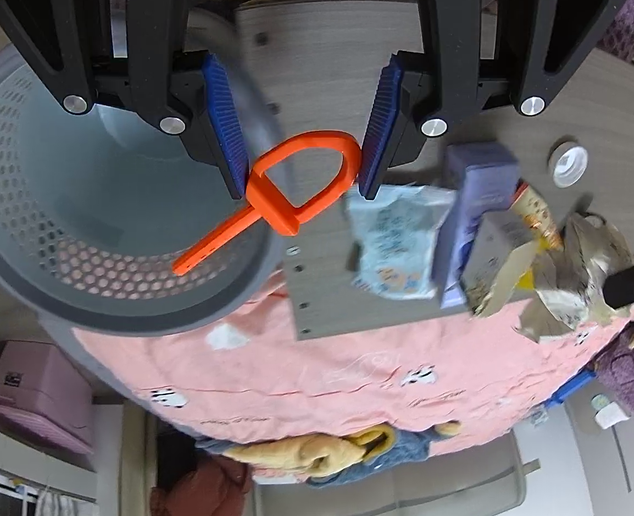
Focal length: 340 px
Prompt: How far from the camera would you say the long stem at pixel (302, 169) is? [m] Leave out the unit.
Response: 0.211

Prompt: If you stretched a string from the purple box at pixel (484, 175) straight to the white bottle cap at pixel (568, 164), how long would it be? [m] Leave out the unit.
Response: 0.113

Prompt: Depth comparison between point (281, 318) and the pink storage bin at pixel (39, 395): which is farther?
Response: pink storage bin at pixel (39, 395)

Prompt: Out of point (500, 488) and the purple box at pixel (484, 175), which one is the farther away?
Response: point (500, 488)

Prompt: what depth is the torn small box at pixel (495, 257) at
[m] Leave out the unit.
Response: 0.207

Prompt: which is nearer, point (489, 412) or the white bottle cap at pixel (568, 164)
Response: white bottle cap at pixel (568, 164)

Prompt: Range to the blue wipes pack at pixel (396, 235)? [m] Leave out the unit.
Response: 0.223

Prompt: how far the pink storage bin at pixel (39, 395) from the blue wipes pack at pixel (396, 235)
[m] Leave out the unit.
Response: 1.764

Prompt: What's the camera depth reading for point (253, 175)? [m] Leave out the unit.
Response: 0.117

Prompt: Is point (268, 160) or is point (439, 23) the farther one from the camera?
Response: point (268, 160)

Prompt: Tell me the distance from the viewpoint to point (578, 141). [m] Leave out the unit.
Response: 0.210

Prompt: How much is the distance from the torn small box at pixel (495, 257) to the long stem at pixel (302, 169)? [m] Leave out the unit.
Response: 0.141

